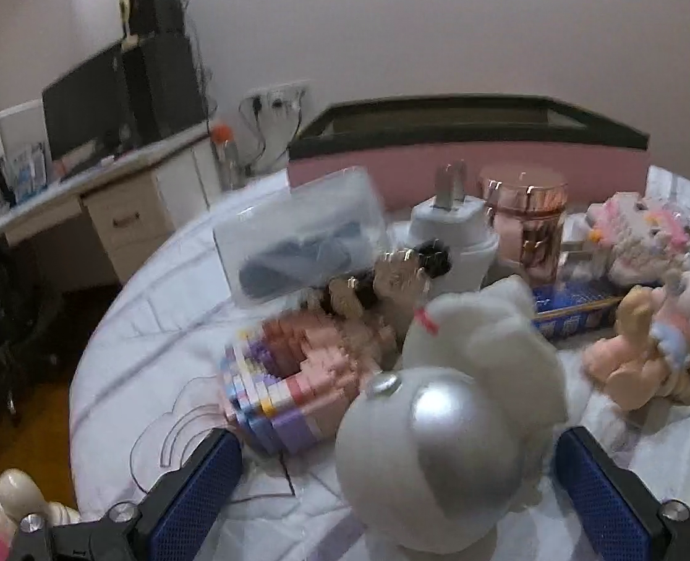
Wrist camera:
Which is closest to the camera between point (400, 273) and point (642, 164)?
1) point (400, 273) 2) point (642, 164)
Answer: 1)
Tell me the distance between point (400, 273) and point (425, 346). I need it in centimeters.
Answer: 2.2cm
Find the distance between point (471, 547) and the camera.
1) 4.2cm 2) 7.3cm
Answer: 2)
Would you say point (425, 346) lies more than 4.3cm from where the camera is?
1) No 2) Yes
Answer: 2)
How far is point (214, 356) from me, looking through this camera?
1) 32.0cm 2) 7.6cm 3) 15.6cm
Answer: 3)
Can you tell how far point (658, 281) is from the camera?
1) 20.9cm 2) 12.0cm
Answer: 2)
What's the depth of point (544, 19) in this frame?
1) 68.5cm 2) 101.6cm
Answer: 2)
